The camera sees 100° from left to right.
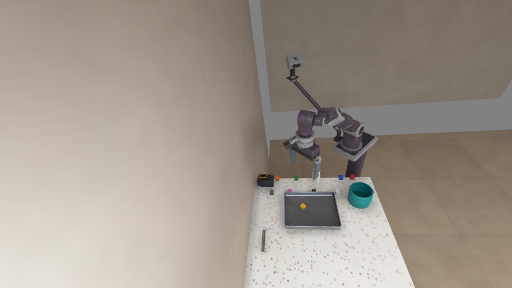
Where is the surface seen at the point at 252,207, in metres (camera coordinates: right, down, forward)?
(-0.019, 0.339, 1.147)

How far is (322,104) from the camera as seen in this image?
3.330 meters

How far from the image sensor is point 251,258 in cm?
95.8

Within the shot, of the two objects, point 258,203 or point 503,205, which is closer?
point 258,203

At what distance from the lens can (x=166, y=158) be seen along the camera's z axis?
36.4 centimetres

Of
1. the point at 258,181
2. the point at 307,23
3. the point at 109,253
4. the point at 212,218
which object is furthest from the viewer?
the point at 307,23

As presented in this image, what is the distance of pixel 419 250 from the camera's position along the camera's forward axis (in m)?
1.702

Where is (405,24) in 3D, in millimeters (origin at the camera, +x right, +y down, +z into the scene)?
(1771, -1415, 2543)

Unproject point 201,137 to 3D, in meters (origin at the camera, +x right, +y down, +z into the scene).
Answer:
(-0.130, -0.016, 0.513)

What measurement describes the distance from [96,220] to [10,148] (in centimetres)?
10.5

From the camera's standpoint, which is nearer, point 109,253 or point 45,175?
point 45,175

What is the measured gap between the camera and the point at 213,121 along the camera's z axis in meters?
0.600

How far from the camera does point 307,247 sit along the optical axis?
96.2 centimetres

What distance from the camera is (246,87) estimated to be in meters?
1.116

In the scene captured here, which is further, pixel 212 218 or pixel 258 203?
pixel 258 203

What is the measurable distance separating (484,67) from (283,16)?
8.810 ft

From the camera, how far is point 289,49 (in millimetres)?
2842

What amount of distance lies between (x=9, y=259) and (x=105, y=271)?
0.099 m

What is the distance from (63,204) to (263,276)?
885 millimetres

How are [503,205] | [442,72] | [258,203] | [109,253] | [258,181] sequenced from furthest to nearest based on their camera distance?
1. [442,72]
2. [503,205]
3. [258,181]
4. [258,203]
5. [109,253]

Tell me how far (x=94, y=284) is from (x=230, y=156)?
0.551m

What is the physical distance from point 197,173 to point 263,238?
663 mm

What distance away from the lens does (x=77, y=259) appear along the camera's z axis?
207 mm
